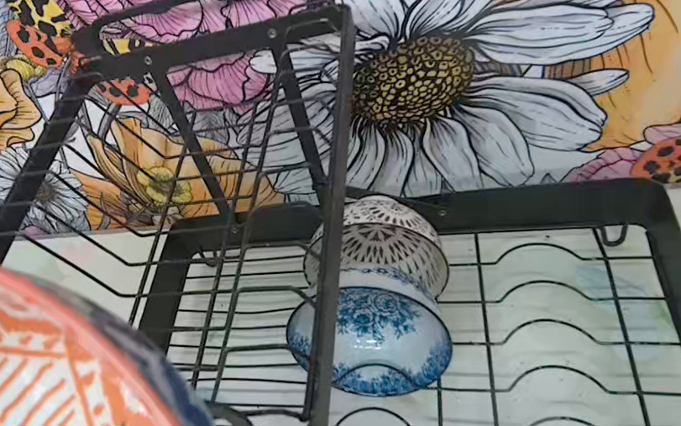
> I need to know: is the spot at (129, 201) over 100 centimeters from the camera? Reply YES or NO.
NO
> how far away is the spot at (571, 124) from the camera in this shot
Measure in cm.
The camera is 52.6 centimeters from the spot at (571, 124).
> How far is it from the spot at (571, 124) over to the spot at (129, 201) in cm?
Roughly 46.3 centimeters.
> how far away is the spot at (69, 170) from the camera in this shot
Measure in cm.
It's about 61.1 centimeters away.
> Quick one: depth of the spot at (322, 70) in cm?
Looks like 49.8 centimeters.
> From where this photo was taken, how far away is the spot at (16, 102) in cm?
About 54.2 centimeters.
> Which sits in front relative to the camera, the spot at (594, 90) or the spot at (43, 236)?
The spot at (594, 90) is closer.
